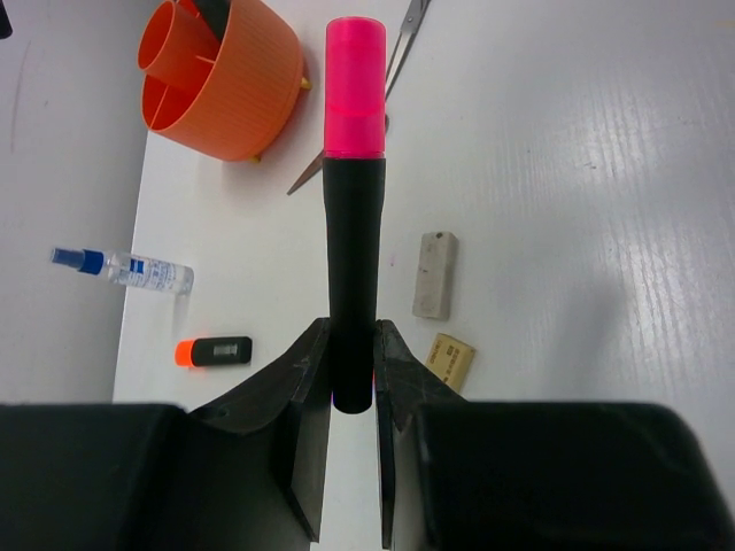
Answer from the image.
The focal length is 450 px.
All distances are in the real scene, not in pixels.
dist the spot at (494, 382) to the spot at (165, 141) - 554 mm
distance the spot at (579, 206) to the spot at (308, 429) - 206 mm
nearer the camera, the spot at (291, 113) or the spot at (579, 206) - the spot at (579, 206)
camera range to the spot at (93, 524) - 29 mm
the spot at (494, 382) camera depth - 248 mm
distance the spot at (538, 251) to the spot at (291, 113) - 285 mm
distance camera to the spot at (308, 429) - 87 mm
